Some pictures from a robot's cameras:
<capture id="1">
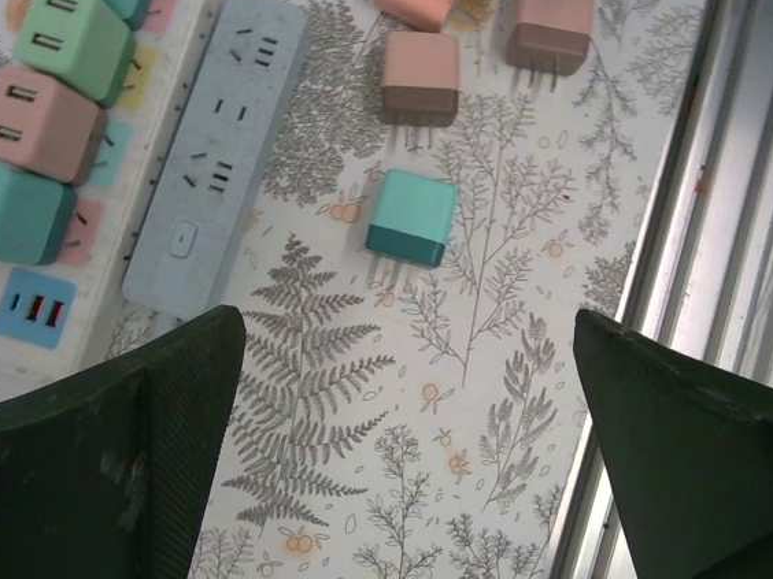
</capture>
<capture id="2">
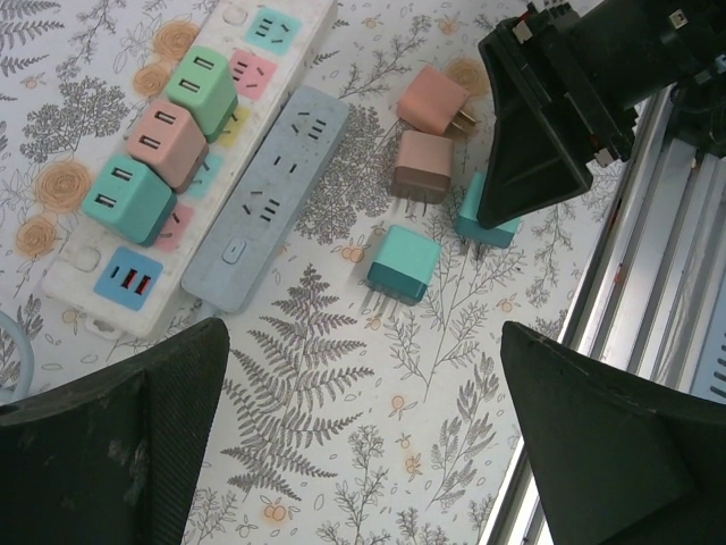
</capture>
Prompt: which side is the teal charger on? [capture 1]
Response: left

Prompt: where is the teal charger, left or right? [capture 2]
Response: right

